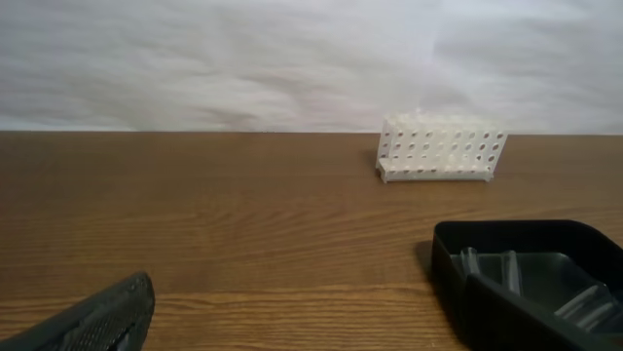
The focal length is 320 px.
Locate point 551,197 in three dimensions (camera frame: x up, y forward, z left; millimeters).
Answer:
(-31, 469, -371)

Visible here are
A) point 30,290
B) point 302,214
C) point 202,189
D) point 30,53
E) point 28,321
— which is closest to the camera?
point 28,321

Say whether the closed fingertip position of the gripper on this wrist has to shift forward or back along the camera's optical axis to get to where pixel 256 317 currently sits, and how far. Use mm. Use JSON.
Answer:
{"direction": "forward", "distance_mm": 183}

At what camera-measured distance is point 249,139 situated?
597 mm

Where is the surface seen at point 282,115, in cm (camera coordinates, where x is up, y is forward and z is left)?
(11.9, 61.7, 4.3)

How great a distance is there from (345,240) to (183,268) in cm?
18.0

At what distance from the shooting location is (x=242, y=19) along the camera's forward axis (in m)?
0.52

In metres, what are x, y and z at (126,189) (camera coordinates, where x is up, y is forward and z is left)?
(-0.019, 0.442, 0.252)

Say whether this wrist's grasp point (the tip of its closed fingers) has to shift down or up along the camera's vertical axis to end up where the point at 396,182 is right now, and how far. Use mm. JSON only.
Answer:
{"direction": "up", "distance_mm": 26}

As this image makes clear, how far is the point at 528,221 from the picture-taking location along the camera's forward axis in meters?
0.35

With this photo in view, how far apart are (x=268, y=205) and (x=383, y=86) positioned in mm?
338

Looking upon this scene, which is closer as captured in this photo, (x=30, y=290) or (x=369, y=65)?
(x=30, y=290)

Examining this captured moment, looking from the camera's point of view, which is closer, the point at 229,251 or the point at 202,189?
the point at 229,251

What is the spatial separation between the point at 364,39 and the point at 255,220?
0.38m

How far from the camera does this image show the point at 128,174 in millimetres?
479

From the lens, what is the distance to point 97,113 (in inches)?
23.22

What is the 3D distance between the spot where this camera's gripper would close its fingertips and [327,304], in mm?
215

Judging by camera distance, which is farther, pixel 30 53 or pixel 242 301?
pixel 30 53

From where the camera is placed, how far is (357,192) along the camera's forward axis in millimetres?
458

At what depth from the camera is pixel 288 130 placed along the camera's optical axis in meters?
0.64

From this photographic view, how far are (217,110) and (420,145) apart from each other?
373 mm

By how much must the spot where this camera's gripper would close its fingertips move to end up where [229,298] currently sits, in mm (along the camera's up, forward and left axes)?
(-79, 198, 71)

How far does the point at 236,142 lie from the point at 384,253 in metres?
0.35

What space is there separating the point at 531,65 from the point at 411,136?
1.166 feet

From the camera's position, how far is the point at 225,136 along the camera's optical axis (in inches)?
23.85

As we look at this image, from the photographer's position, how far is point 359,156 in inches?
22.00

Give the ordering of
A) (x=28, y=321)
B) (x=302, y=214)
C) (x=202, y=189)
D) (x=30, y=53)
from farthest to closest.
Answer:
(x=30, y=53)
(x=202, y=189)
(x=302, y=214)
(x=28, y=321)
